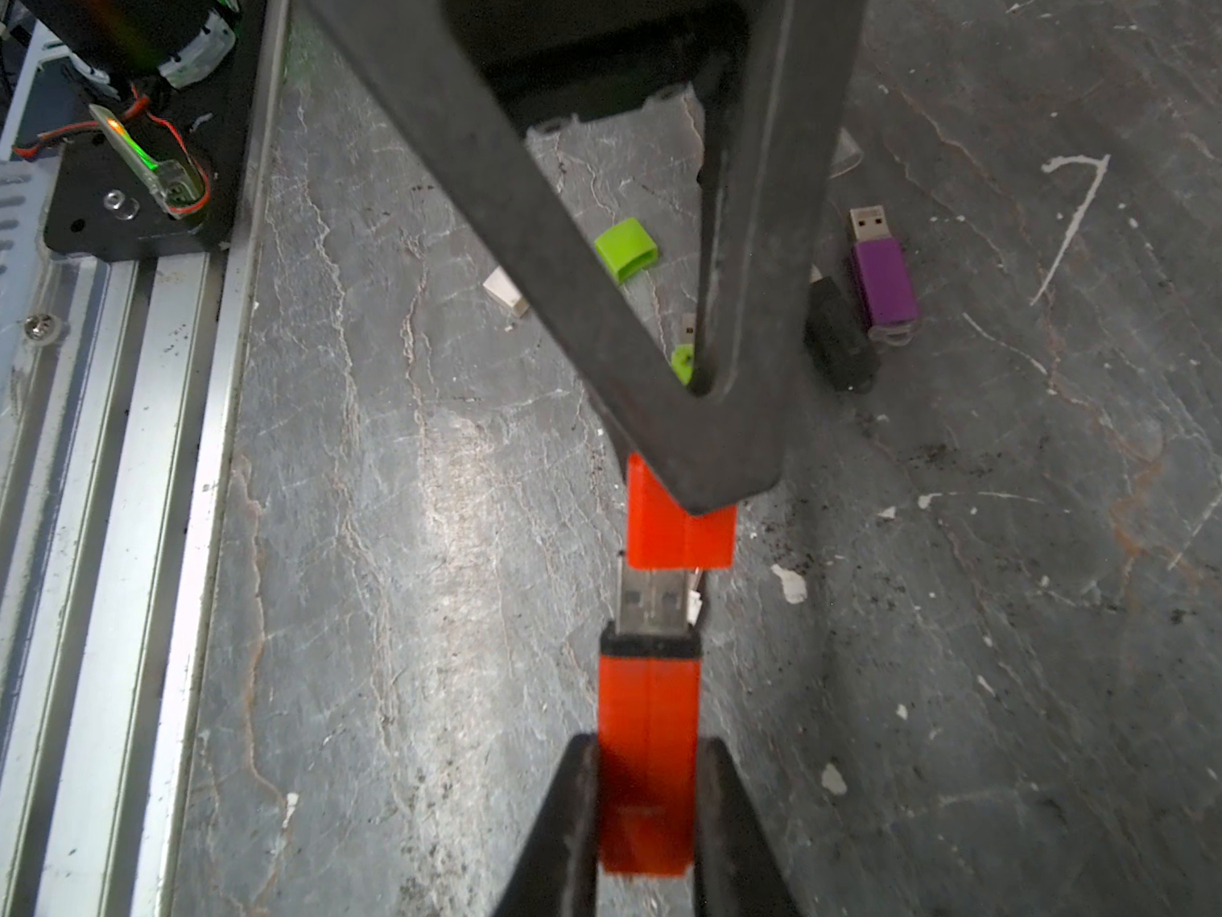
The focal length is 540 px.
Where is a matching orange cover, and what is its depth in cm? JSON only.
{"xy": [681, 539], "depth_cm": 8.0}
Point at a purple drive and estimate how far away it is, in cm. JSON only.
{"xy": [883, 282], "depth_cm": 19.0}
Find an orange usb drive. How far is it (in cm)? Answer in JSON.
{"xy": [648, 697], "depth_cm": 9.0}
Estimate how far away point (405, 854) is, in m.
0.16
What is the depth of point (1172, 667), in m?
0.16
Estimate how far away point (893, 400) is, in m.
0.19
